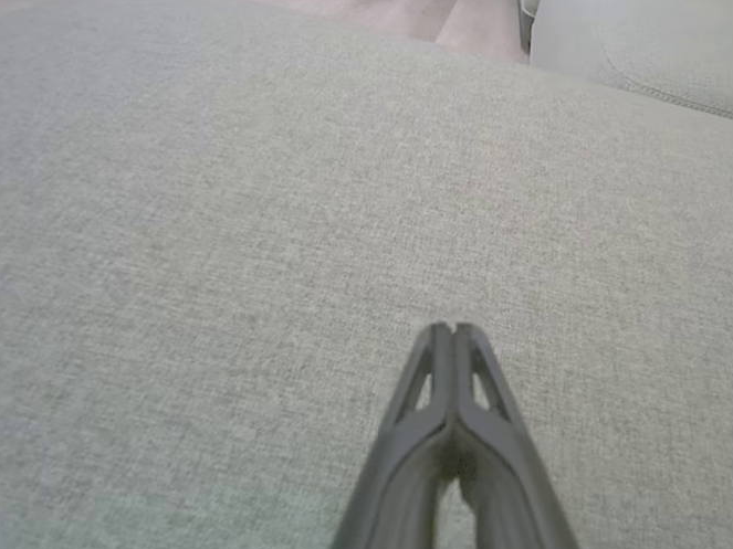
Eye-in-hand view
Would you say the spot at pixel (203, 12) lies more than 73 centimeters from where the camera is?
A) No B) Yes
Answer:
A
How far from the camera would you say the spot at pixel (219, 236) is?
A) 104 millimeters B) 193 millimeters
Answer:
B
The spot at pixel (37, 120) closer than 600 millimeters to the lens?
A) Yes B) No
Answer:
A
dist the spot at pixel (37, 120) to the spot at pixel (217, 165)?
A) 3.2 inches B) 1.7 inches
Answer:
A
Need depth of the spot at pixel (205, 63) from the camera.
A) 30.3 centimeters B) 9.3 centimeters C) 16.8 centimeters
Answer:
A
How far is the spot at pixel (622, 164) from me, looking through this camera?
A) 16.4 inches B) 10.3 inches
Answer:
B
